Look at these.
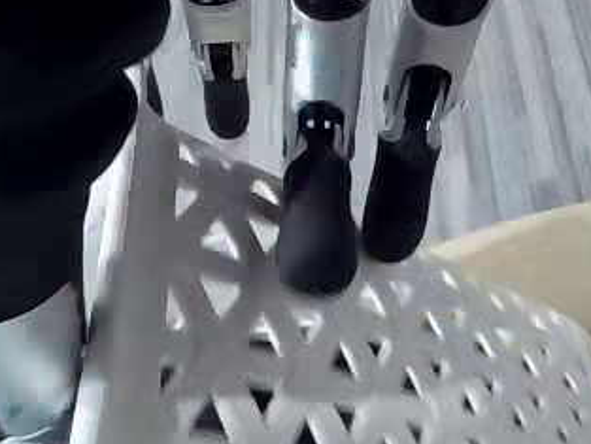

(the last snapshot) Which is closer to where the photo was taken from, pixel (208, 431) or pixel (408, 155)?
Pixel (208, 431).
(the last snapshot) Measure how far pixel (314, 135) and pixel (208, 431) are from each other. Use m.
0.064 m.
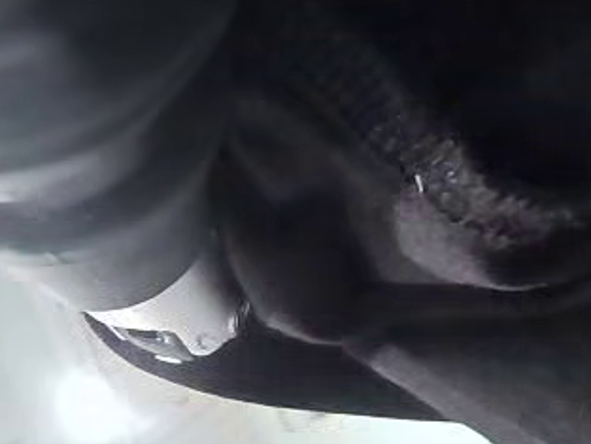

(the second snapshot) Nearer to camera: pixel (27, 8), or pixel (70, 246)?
Pixel (27, 8).
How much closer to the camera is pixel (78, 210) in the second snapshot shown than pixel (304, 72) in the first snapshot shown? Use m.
0.053 m.
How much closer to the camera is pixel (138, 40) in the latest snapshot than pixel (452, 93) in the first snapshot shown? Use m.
0.078 m.
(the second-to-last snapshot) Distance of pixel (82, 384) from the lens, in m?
0.083 m.
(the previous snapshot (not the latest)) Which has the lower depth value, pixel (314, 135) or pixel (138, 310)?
Pixel (138, 310).
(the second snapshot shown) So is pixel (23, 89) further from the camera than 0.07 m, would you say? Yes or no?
No.
